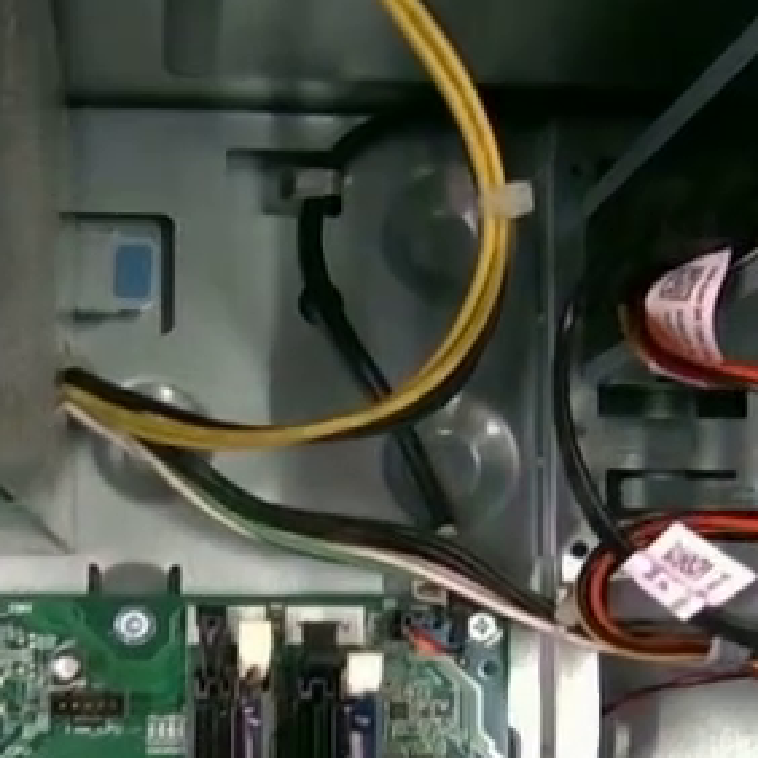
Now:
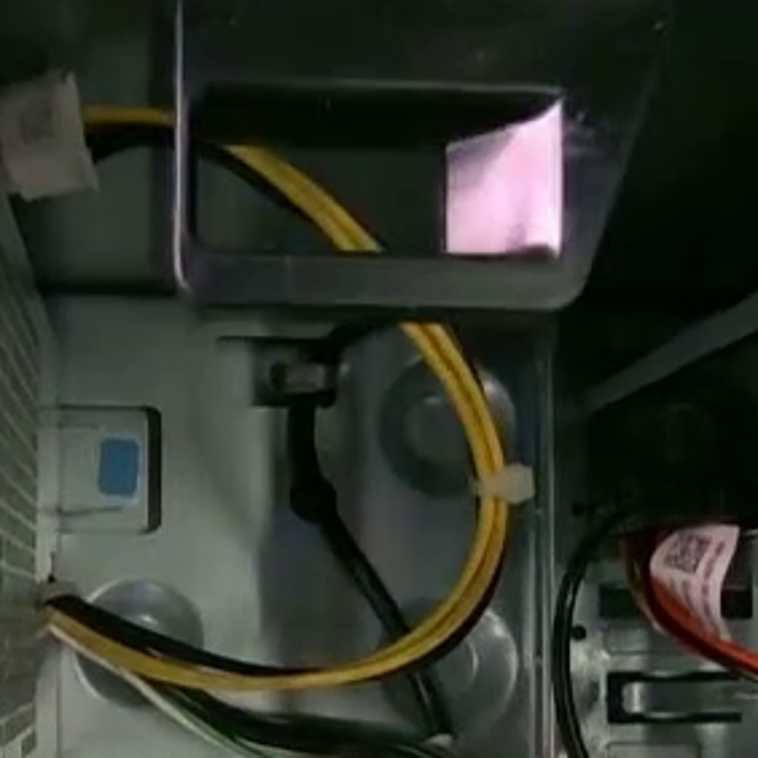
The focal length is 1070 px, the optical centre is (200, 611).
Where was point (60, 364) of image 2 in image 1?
[76, 171]
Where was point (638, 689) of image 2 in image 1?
[636, 486]
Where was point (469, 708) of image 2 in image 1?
[472, 508]
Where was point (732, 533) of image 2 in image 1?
[723, 258]
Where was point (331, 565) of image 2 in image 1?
[338, 368]
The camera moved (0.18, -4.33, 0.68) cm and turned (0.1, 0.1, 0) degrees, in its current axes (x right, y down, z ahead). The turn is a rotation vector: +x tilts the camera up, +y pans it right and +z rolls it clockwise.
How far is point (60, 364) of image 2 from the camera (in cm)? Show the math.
Match in image 1: (76, 171)
Lens distortion: small
Without the rotation = (76, 171) rotated by (-0.1, -0.1, 0) degrees = (74, 173)
Shift in y = 173 − 364 = -191 px
Pixels from centre = 173 − 611 = -438 px
Depth = (focal length × move down − pixels from centre × move ahead) ÷ shift = (1070 × (-4.33) − (-438) × 0.68) ÷ (-191) = (-4633.1 − (-297.84)) ÷ (-191) = -4335.26 ÷ (-191) = 22.7 cm
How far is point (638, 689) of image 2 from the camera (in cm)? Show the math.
Match in image 1: (636, 486)
Lens distortion: small
Without the rotation = (636, 486) rotated by (-0.1, -0.1, 0) degrees = (634, 488)
Shift in y = 488 − 689 = -201 px
Pixels from centre = 488 − 611 = -123 px
Depth = (focal length × move down − pixels from centre × move ahead) ÷ shift = (1070 × (-4.33) − (-123) × 0.68) ÷ (-201) = (-4633.1 − (-83.64)) ÷ (-201) = -4549.46 ÷ (-201) = 22.6 cm
